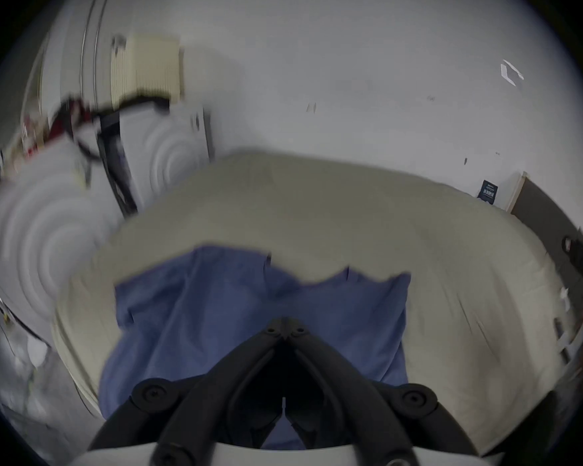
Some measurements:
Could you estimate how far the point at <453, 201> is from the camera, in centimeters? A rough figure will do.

65

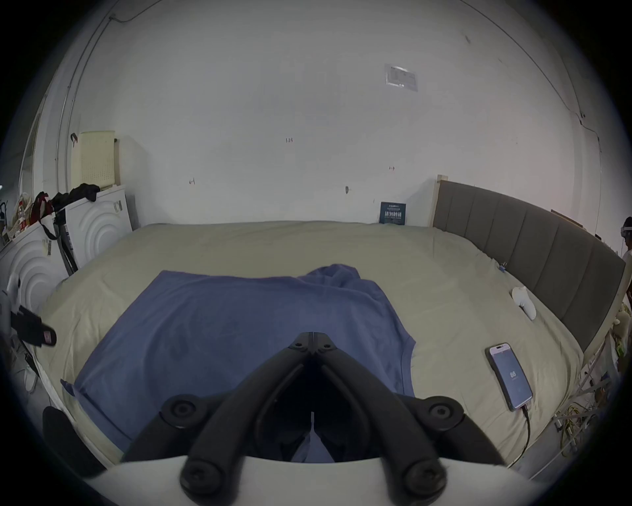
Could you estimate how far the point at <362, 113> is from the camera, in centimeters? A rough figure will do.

86

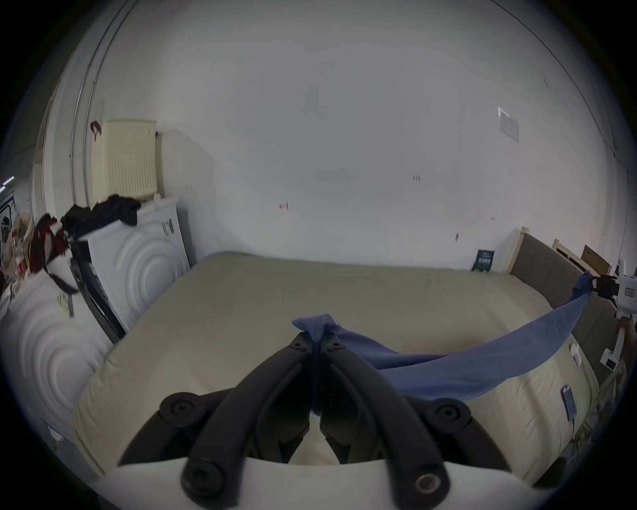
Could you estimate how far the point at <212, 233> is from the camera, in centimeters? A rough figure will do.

100

